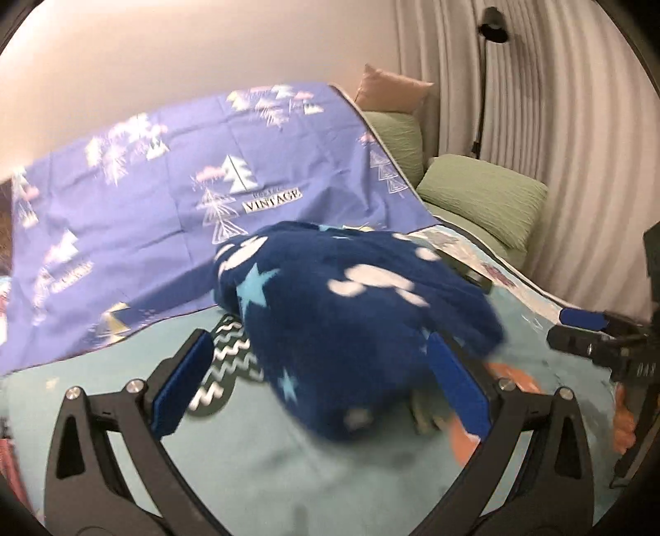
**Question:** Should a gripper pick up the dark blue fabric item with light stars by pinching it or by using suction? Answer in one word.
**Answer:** Pinching

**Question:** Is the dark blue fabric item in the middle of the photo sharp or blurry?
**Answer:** It looks somewhat blurry, as if from motion.

**Question:** Hey, which is nearer the camera, the purple sheet @ [165, 173] or the teal bedspread @ [289, 474]? Reply in plain English.
**Answer:** Comparing the purple sheet @ [165, 173] and the teal bedspread @ [289, 474], the smaller distance from the camera belongs to the teal bedspread.

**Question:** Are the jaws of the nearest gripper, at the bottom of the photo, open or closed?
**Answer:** They are open.

**Question:** Give me the range from the camera to the spot @ [330, 313]. Report lengths in inches. Reply in plain English.
**Answer:** The estimated depth of the spot @ [330, 313] from the camera is 7.0in.

**Question:** Okay, point [355, 198] versus point [439, 94]: which one's closer to the camera? Reply in plain English.
**Answer:** Of point [355, 198] and point [439, 94], the camera is closer to point [355, 198].

